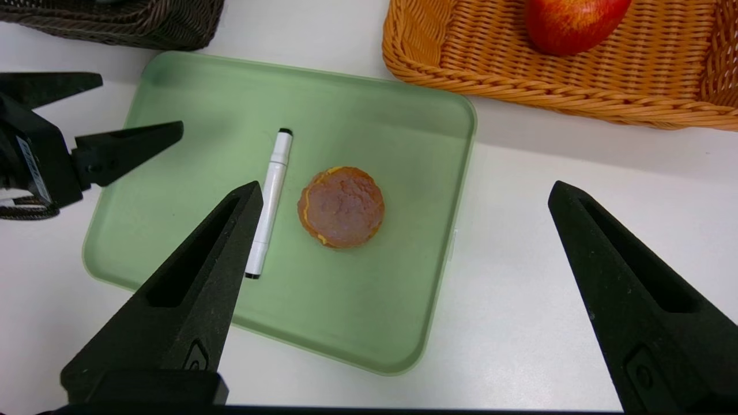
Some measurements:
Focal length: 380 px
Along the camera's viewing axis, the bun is 31 cm out.
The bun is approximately 7 cm in width.
